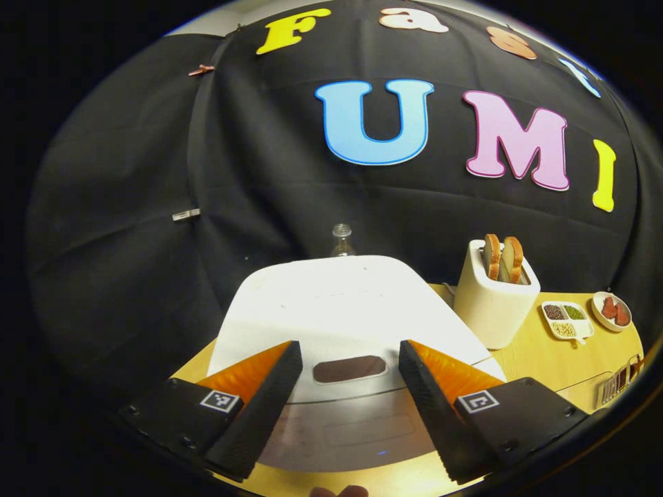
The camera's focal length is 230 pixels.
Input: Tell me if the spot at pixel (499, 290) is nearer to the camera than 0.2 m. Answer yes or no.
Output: no
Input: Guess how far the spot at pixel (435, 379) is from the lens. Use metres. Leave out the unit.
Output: 0.087
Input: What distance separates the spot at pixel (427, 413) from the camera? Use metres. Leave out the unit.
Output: 0.071
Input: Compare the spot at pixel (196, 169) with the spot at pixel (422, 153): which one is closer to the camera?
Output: spot at pixel (422, 153)
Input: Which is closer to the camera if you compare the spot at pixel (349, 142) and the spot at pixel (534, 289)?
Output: spot at pixel (534, 289)
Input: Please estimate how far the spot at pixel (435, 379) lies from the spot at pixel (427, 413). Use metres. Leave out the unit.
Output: 0.023
